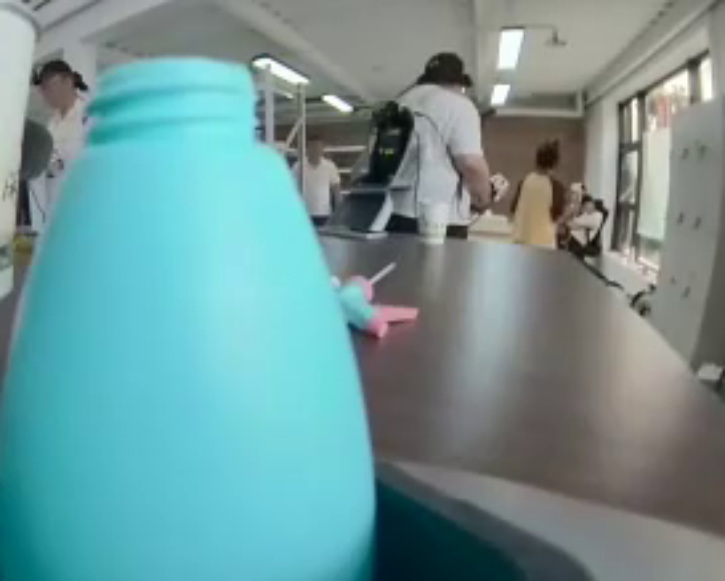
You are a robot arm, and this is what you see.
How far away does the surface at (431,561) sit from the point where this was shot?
65 mm

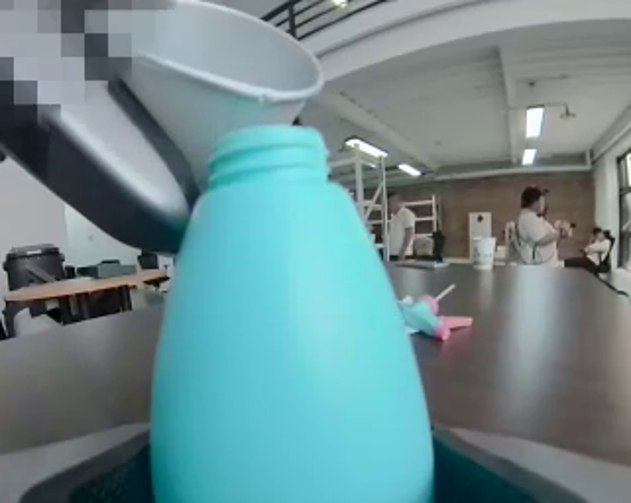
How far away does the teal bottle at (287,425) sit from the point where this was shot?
42 mm

